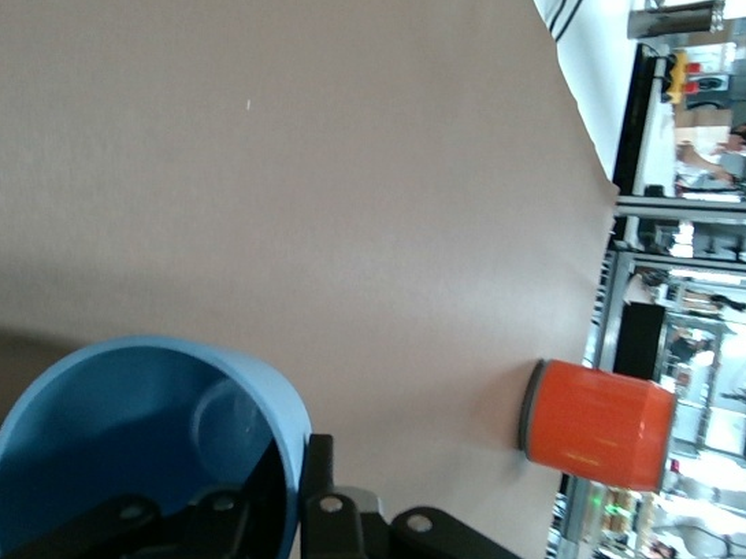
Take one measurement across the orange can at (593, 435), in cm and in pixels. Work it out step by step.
Physical size ≈ 16.7 cm
Edges: (584, 476), (608, 372)
Size in the image = √((608 − 584)² + (476 − 372)²) = 107 px
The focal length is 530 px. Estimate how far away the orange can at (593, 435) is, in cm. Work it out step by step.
Depth = focal length × physical size ÷ size in the image = 530 × 16.7 ÷ 107 = 82.7 cm
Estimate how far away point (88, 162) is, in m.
0.212
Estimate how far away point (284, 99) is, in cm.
29.9
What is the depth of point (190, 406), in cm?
20.6
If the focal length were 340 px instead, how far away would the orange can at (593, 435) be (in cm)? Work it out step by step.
Depth = focal length × physical size ÷ size in the image = 340 × 16.7 ÷ 107 = 53.1 cm
